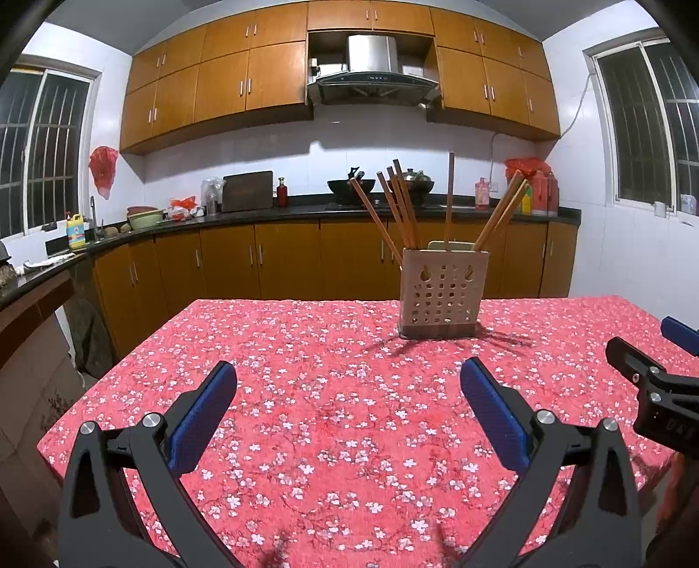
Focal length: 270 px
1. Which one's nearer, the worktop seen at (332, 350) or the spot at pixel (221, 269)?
The worktop seen at (332, 350) is in front.
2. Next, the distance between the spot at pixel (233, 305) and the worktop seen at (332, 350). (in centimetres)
Around 28 cm.
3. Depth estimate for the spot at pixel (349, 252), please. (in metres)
Estimated at 1.52 m.
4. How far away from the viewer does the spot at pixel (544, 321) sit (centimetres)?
Somewhere near 44 cm.
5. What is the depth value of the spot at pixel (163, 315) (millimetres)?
I'd say 1556 mm.
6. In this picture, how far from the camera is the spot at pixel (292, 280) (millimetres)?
Around 1564 mm.
